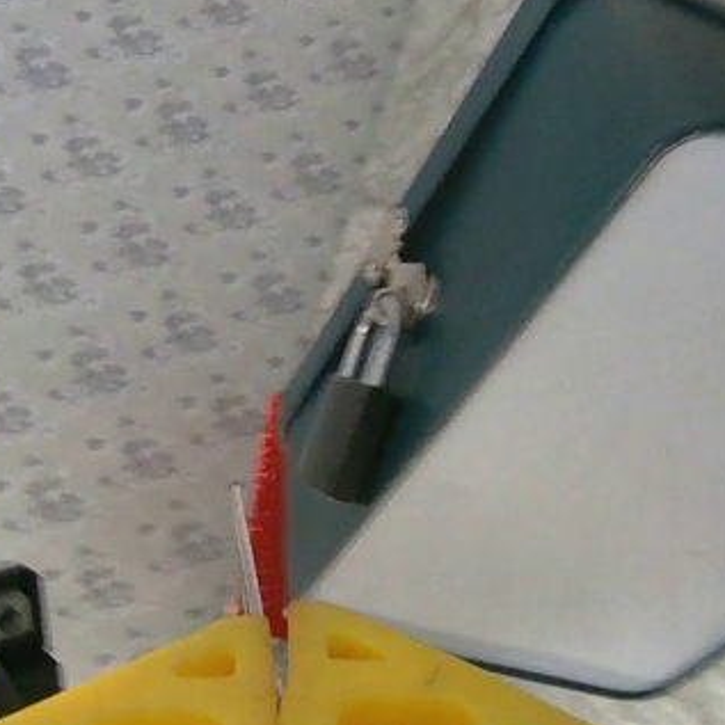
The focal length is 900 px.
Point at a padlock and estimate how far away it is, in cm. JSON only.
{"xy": [351, 428], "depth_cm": 20.9}
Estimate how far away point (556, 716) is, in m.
0.068
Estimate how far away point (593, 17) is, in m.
0.176
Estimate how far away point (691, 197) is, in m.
0.146
